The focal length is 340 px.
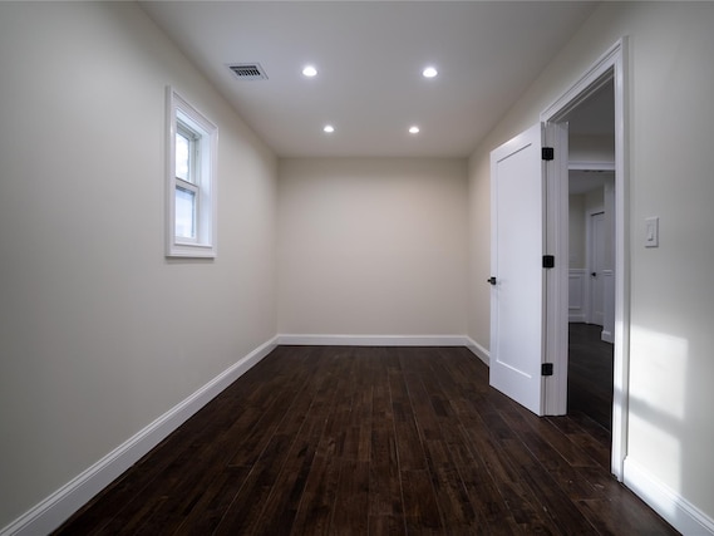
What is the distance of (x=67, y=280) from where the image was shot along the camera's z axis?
1473 millimetres

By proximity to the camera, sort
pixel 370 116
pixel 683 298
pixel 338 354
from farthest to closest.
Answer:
pixel 338 354, pixel 370 116, pixel 683 298

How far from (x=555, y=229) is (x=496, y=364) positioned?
1.27 metres

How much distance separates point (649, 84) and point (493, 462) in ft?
6.43

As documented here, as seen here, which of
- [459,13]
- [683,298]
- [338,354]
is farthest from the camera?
[338,354]

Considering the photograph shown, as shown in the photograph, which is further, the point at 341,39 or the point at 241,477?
the point at 341,39

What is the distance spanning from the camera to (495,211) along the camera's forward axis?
297cm

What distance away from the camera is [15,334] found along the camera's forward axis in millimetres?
1273

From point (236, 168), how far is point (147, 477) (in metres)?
2.54

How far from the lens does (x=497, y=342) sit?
9.60ft

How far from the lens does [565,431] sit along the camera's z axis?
2.13 metres

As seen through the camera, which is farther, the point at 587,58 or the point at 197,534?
the point at 587,58

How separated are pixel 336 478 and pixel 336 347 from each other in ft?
9.11

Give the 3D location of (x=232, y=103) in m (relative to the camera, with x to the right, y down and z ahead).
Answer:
(-1.10, -1.47, 3.06)

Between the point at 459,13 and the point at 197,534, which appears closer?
the point at 197,534

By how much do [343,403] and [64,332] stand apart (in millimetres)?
1764

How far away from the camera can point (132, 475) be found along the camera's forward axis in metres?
1.74

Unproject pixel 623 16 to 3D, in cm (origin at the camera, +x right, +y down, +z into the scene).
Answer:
(131, -123, 161)

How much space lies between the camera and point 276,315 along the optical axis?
14.9 ft

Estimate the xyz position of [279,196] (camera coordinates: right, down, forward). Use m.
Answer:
(-1.03, -0.96, 4.58)

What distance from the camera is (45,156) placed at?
139 cm

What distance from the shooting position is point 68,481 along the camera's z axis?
147 cm

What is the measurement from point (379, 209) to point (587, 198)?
462cm
